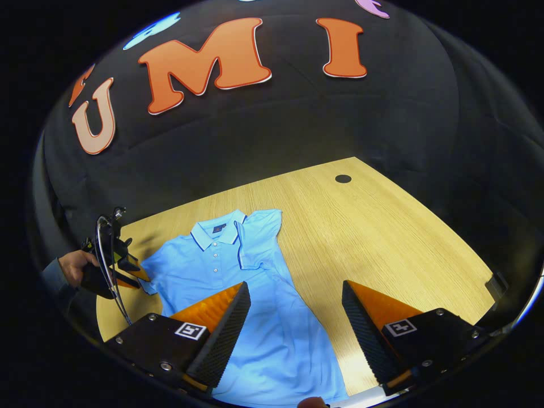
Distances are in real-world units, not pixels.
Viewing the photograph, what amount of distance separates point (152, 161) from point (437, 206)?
114.9 cm

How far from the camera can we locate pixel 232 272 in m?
0.333

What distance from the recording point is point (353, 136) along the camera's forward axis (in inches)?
21.32

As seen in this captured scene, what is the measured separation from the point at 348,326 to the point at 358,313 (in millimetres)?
178

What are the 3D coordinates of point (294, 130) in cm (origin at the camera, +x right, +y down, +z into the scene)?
(6.2, -25.0, 50.1)

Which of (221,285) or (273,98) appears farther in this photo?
(273,98)

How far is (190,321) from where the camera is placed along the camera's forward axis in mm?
78

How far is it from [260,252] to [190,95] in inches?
18.67

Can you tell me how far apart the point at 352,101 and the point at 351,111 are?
0.041 meters

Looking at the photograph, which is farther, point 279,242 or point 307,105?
point 307,105

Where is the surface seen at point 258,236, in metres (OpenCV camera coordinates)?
(-0.031, 0.081, 0.401)

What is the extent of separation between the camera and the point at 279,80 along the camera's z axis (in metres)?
0.371

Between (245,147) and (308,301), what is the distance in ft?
1.578

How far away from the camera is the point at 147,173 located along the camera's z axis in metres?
0.502

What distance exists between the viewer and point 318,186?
52.1 cm

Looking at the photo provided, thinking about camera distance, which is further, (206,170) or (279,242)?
(206,170)

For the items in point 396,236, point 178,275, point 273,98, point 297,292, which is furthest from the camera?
point 273,98

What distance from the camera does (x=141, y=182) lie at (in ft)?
1.711

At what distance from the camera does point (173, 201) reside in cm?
61.9

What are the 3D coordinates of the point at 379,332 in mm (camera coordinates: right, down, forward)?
(51, 74, 56)

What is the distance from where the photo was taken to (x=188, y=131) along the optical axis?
0.439 metres

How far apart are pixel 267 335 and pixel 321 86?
649 millimetres

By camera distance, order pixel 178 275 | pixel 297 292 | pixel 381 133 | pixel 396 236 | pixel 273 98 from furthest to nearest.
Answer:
pixel 381 133 → pixel 273 98 → pixel 178 275 → pixel 396 236 → pixel 297 292
